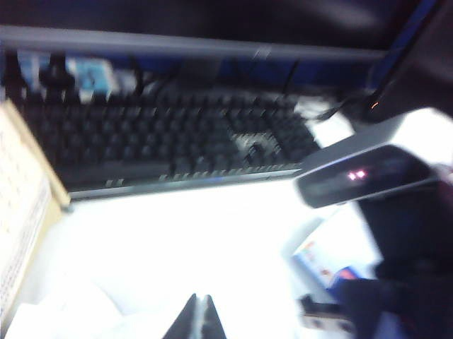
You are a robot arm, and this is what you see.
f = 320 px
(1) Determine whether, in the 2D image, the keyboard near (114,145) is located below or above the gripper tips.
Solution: Above
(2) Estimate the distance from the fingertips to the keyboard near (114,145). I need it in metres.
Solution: Approx. 0.283 m
